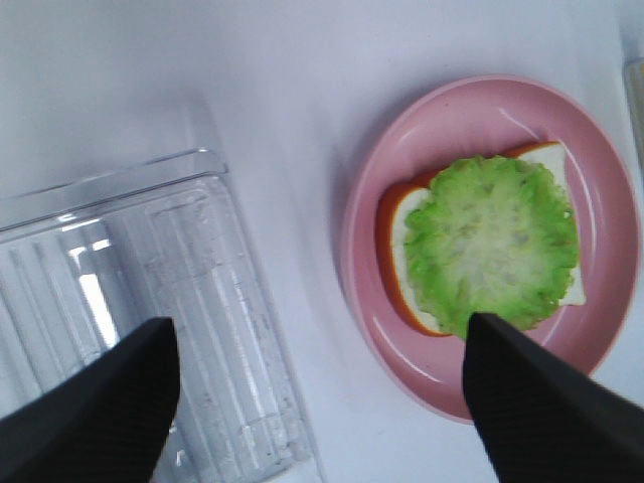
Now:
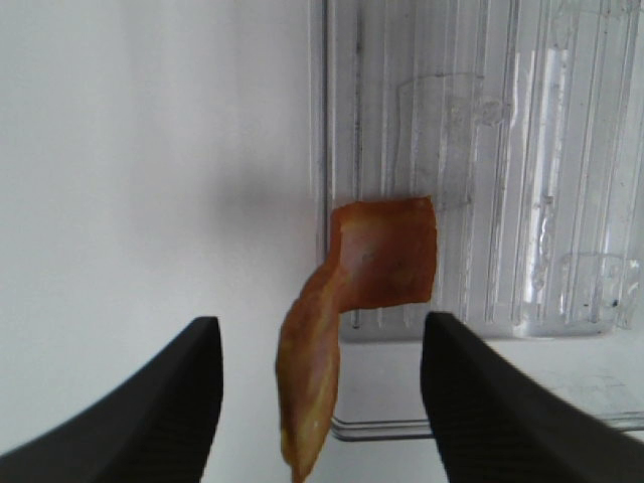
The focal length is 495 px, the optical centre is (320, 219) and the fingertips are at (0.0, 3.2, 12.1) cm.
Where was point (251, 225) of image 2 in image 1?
out of view
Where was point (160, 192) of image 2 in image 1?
out of view
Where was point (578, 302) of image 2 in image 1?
[262, 454]
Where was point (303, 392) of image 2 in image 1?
out of view
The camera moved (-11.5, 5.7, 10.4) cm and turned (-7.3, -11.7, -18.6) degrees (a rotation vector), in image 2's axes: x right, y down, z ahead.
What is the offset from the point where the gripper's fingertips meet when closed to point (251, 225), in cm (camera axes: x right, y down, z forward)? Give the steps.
Same point in image 1: out of view, so can't triangulate
Estimated depth: about 19.0 cm
Right of the camera = (x - centre x) * depth / focal length = (251 - 320) * 19.0 / 495 = -2.6 cm
Down from the camera = (y - centre y) * depth / focal length = (225 - 219) * 19.0 / 495 = 0.2 cm
Offset = (right, down, depth) - fingertips = (-2.6, 0.2, 19.0) - (0.0, 3.2, 12.1) = (-2.6, -3.0, 6.9) cm
Between the fingers? no
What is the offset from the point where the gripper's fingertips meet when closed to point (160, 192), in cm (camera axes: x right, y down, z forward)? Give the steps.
Same point in image 1: out of view, so can't triangulate
Estimated depth: about 18.5 cm
Right of the camera = (x - centre x) * depth / focal length = (160 - 320) * 18.5 / 495 = -6.0 cm
Down from the camera = (y - centre y) * depth / focal length = (192 - 219) * 18.5 / 495 = -1.0 cm
Offset = (right, down, depth) - fingertips = (-6.0, -1.0, 18.5) - (0.0, 3.2, 12.1) = (-6.0, -4.2, 6.4) cm
Between the fingers? no
